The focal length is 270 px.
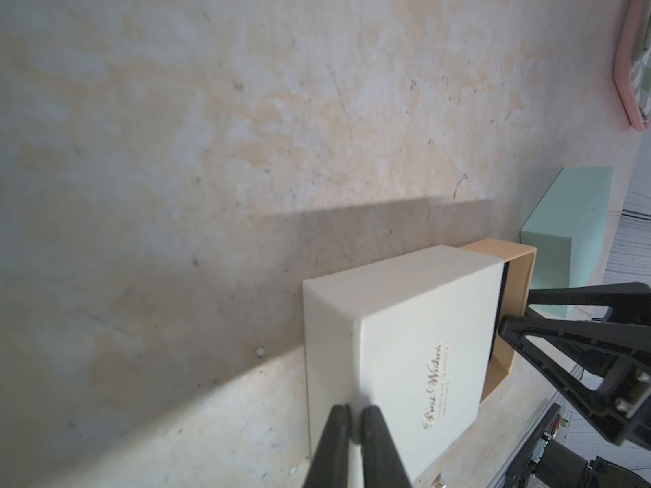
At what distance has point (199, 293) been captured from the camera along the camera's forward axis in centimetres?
8.4

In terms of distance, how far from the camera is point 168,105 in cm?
7.2

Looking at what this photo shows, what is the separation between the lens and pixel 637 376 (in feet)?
0.405

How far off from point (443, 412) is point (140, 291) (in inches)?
4.73

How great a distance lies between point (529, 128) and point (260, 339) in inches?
8.59

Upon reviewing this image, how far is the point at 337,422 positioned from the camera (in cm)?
7.9

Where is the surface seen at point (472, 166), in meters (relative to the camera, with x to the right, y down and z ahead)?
(0.086, -0.042, 0.154)

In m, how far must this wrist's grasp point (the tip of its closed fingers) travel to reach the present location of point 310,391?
0.023

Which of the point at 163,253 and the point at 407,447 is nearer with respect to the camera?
the point at 163,253

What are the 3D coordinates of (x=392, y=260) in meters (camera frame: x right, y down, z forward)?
(0.031, 0.007, 0.123)

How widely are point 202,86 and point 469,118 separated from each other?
5.14 inches

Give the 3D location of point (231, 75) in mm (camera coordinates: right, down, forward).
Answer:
(-25, -43, 78)

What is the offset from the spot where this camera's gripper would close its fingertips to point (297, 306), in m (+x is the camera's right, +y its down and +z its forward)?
(-0.018, -0.033, 0.012)

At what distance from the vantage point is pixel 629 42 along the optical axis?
251 mm

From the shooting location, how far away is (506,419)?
1.012 ft

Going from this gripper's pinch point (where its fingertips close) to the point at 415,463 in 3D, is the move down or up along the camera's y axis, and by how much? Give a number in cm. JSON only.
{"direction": "down", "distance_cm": 3.0}

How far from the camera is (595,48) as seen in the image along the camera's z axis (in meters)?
0.227

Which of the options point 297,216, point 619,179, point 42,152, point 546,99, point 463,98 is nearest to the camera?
point 42,152

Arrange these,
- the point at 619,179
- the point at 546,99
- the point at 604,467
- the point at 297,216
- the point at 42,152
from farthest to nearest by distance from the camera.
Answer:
the point at 619,179 > the point at 604,467 > the point at 546,99 > the point at 297,216 > the point at 42,152

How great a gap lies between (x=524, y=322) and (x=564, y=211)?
4.17 inches

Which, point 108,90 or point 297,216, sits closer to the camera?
point 108,90

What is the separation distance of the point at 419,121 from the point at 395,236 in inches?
1.96

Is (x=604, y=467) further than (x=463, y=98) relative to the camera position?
Yes

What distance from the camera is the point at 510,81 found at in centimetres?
15.9

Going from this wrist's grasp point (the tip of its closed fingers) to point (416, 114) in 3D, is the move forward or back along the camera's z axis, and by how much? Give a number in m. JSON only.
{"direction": "forward", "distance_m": 0.028}

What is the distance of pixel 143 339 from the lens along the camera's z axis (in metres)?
0.078
